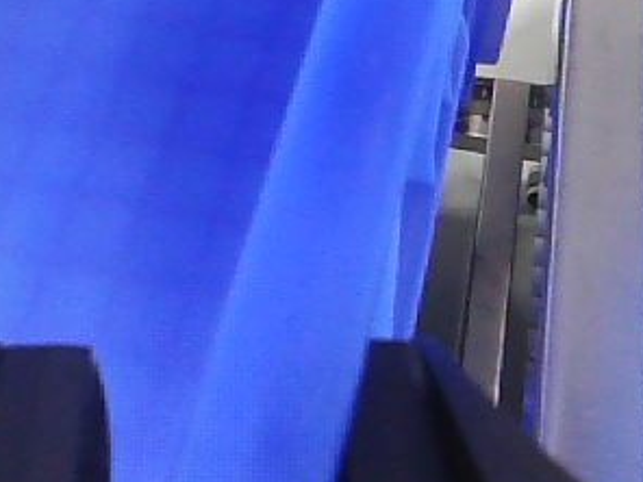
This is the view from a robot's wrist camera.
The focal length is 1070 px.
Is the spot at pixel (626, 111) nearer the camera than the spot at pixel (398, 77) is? No.
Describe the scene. A smooth, bright blue surface with a raised edge or fold fills much of the left and middle of the view. To its right are grey metal strips and a long pale grey surface, with some machine-like parts between them. Two dark, out-of-focus shapes, probably gripper fingers, reach in from the bottom.
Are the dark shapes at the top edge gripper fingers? The dark shapes that look like gripper fingers are at the bottom edge, not the top.
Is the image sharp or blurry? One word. Blurry
